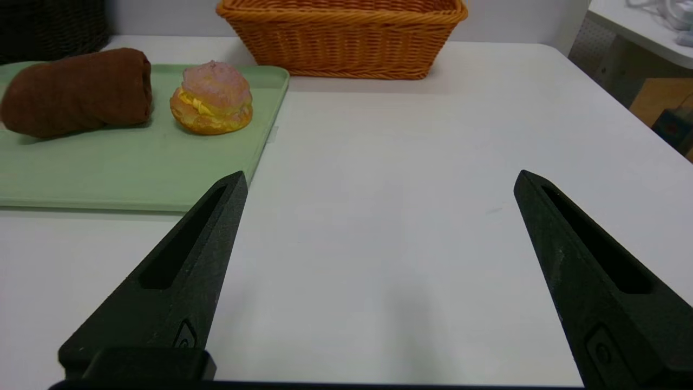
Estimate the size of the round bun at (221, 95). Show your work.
Physical size ≈ 7.5 cm
Edge pixels: (171, 108), (249, 89)
Apparent size = √((249 − 171)² + (108 − 89)²) = 80 px
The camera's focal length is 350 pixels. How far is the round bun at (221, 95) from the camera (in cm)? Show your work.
Distance = focal length × physical size / apparent size = 350 × 7.5 / 80 = 32.8 cm
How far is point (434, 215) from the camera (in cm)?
26.9
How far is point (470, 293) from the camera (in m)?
0.22
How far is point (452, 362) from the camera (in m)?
0.18
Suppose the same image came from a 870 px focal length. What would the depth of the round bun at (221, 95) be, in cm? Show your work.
Distance = focal length × physical size / apparent size = 870 × 7.5 / 80 = 81.6 cm
